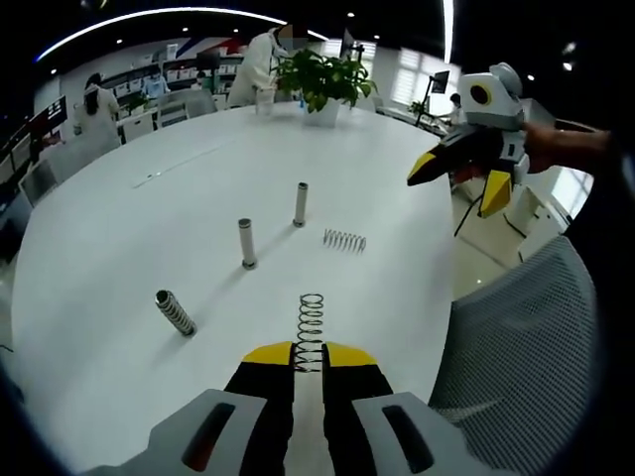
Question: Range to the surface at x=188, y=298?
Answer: 17.8 cm.

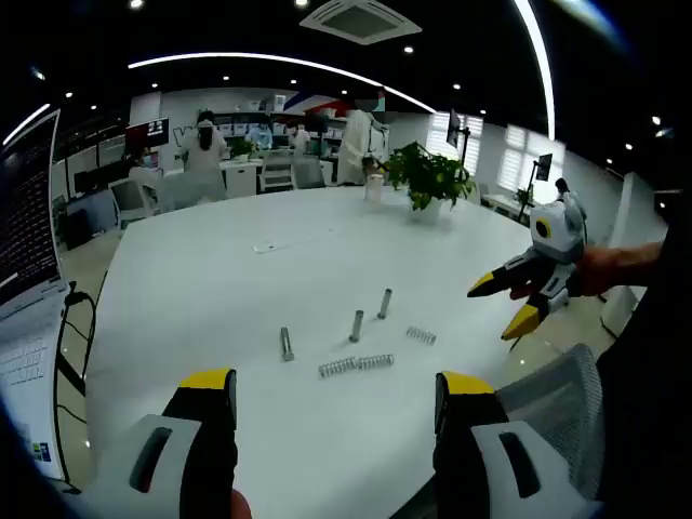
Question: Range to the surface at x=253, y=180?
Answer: 268.0 cm.

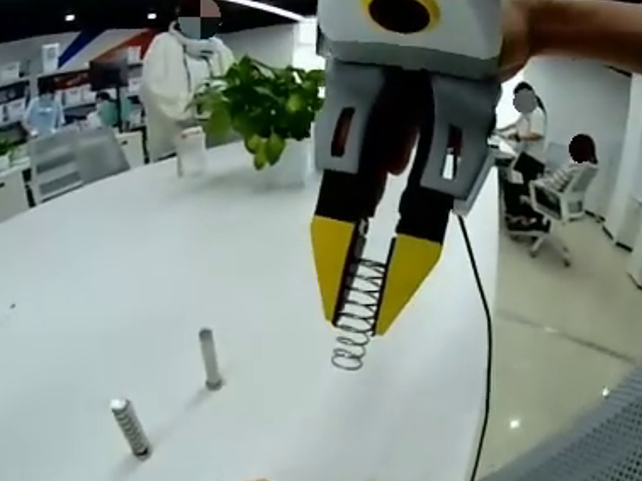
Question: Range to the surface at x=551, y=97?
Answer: 408.3 cm.

